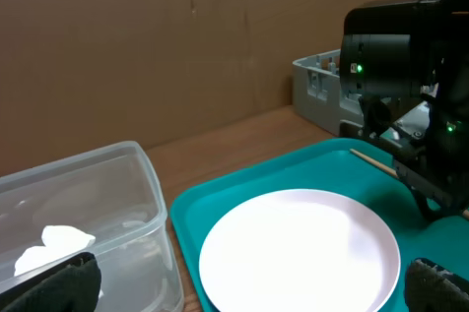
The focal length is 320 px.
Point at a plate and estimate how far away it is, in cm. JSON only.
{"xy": [300, 259], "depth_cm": 31.4}
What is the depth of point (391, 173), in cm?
41.9
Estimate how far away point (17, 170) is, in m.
0.530
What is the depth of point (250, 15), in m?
0.592
